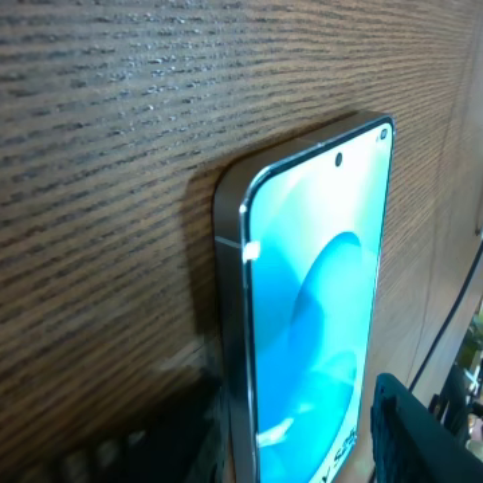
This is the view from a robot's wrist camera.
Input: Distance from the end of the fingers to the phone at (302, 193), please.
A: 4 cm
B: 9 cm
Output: A
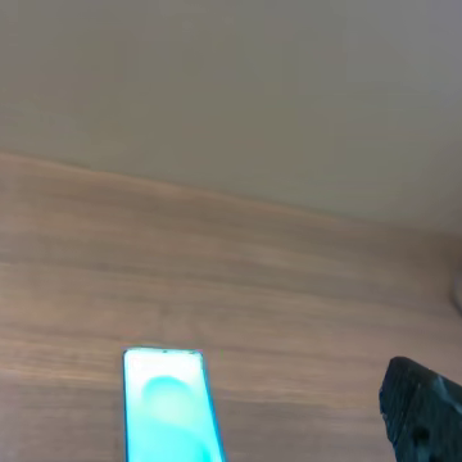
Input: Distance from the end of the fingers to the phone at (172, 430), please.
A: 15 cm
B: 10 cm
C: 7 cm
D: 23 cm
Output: D
